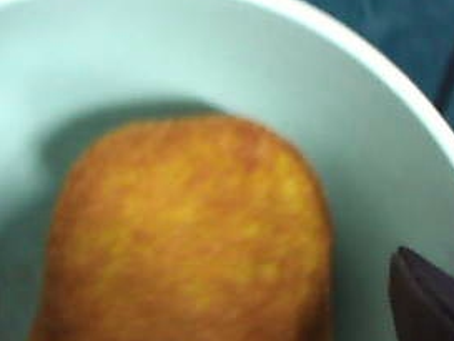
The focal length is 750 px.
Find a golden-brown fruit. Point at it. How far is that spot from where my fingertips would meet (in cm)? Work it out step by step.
Where the fingertips would meet: at (201, 274), depth: about 12.3 cm
Golden-brown fruit: at (183, 300), depth: about 11.1 cm
Forward = object depth - fingertip depth = 11.1 - 12.3 = -1.2 cm
Right of the fingertips: about -0.3 cm
Down from the fingertips: about 0.1 cm
Distance = sqrt(forward^2 + right^2 + down^2) = sqrt((-1.2)^2 + (-0.3)^2 + 0.1^2) = 1.2 cm
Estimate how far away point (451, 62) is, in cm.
18.6
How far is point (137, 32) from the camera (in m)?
0.14
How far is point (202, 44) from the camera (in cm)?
14.3
